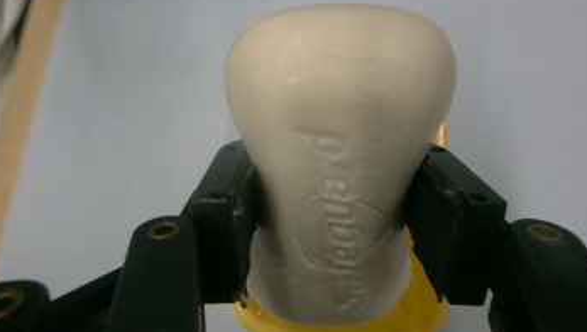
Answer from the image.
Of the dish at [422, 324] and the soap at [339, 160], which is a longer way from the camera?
The farther one is the dish.

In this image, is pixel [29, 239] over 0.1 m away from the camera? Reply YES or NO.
YES

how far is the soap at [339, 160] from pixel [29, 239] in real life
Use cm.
Around 18.7 cm.

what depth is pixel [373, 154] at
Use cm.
I'd say 7.4 cm.

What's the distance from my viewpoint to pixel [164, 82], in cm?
It's 20.7 cm away.

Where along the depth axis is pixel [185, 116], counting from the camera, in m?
That's 0.204 m.

